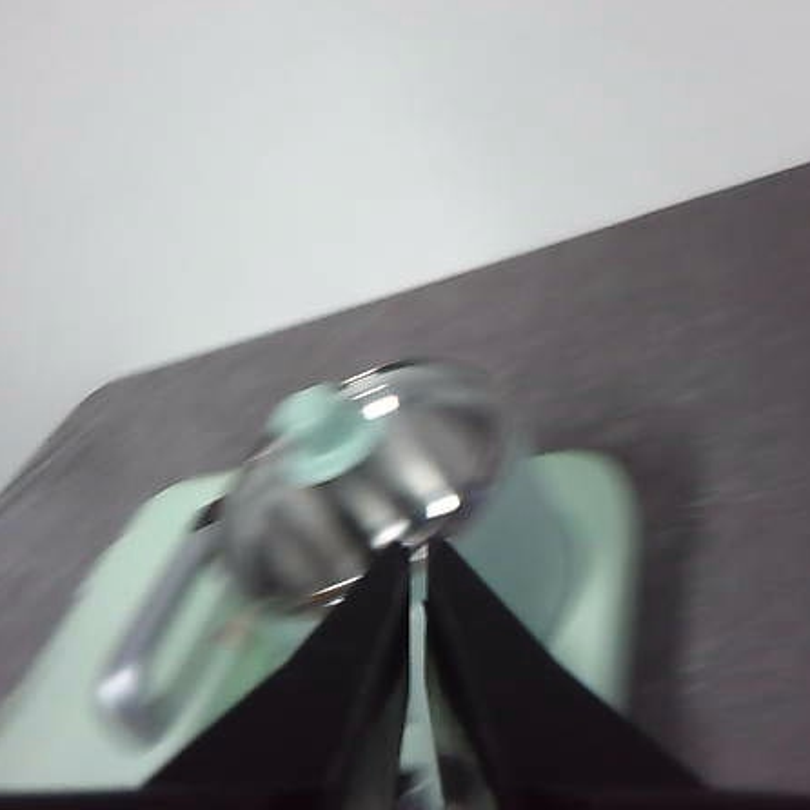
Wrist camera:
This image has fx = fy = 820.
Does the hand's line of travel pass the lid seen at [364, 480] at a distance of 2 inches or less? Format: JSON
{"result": false}

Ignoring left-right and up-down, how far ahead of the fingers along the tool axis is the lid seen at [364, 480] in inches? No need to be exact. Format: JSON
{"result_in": 9}

